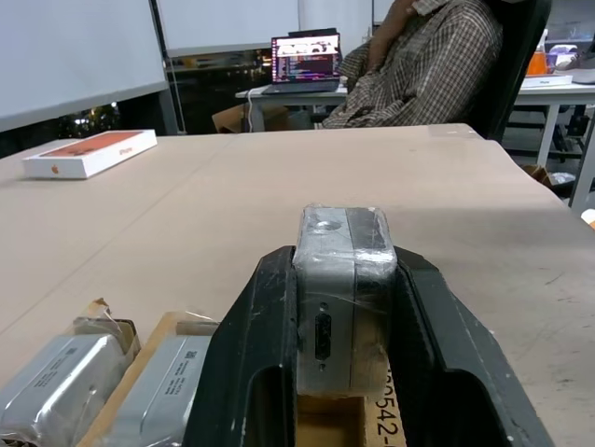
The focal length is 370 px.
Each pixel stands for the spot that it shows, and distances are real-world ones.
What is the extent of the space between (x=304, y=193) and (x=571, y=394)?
10.78 inches

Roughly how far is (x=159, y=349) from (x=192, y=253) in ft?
0.53

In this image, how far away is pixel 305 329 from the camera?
0.09 meters

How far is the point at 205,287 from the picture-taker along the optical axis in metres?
0.24

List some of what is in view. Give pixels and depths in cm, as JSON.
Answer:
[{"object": "laptop", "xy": [307, 61], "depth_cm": 156.8}, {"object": "checked shirt", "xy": [429, 64], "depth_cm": 80.4}]

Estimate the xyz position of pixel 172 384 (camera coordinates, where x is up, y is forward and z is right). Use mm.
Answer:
(-51, 115, -40)

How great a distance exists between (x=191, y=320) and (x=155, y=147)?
54.4cm

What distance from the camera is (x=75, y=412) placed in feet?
0.39

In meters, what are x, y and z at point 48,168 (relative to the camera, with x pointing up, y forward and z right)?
(0.076, 0.501, -0.344)

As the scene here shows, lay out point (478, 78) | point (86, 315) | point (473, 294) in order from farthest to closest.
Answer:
1. point (478, 78)
2. point (473, 294)
3. point (86, 315)

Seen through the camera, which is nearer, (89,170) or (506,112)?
(89,170)

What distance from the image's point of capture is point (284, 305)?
2.68 inches

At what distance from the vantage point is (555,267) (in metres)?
0.23

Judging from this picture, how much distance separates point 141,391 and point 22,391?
4.3 centimetres

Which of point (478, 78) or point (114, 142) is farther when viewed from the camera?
point (478, 78)

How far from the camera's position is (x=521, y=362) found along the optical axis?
0.17 metres

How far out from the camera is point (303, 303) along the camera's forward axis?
83mm

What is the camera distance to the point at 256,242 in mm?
292
